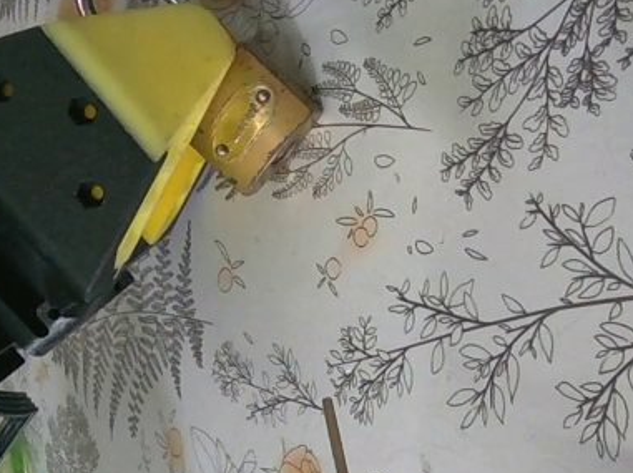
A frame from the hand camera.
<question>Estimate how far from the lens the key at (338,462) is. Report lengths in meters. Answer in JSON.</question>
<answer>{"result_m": 0.155}</answer>
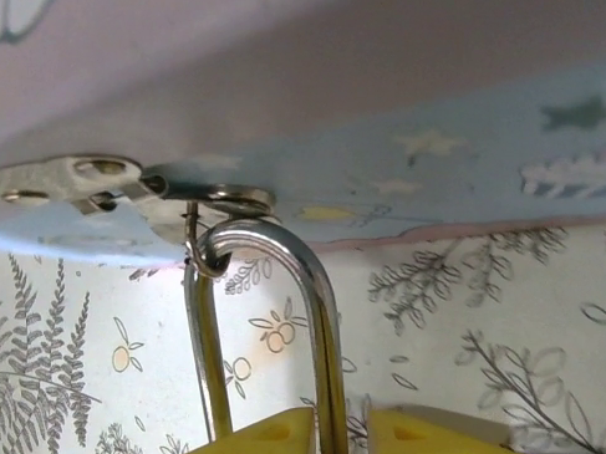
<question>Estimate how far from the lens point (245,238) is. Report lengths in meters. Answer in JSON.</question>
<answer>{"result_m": 0.078}</answer>
